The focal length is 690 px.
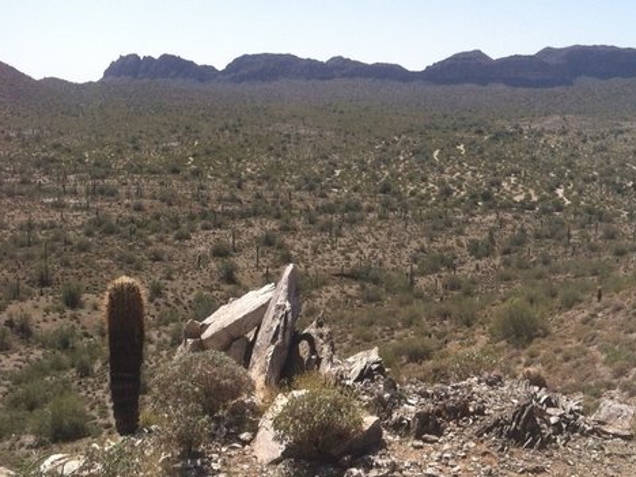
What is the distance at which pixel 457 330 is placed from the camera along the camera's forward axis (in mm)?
23555

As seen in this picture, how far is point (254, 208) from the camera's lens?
1672 inches

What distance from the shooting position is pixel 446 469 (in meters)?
9.54

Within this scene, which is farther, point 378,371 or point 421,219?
point 421,219

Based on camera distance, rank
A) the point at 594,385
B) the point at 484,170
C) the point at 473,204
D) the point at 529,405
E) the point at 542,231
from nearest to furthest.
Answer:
the point at 529,405, the point at 594,385, the point at 542,231, the point at 473,204, the point at 484,170

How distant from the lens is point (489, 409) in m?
11.1

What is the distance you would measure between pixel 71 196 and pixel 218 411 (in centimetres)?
3640

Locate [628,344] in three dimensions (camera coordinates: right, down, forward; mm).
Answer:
(7821, 2661, 17388)

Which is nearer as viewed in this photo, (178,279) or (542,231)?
(178,279)

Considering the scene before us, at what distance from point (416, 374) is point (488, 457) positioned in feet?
28.2

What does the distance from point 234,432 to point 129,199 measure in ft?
115

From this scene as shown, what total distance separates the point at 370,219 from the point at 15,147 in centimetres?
3526

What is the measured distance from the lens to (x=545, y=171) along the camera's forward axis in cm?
5232

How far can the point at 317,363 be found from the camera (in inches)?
533

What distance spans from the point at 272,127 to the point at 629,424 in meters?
66.1

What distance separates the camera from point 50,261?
32.3 metres

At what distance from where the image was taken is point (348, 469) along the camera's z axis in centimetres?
953

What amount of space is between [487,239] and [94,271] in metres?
19.9

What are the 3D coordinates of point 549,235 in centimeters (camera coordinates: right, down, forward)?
(1253, -16, 3713)

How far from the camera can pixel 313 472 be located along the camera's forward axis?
380 inches

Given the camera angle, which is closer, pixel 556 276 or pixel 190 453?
pixel 190 453

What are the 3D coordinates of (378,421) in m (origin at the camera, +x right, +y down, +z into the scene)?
(0.89, 2.66, 10.28)

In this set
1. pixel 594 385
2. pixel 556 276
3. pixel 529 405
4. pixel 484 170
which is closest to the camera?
pixel 529 405
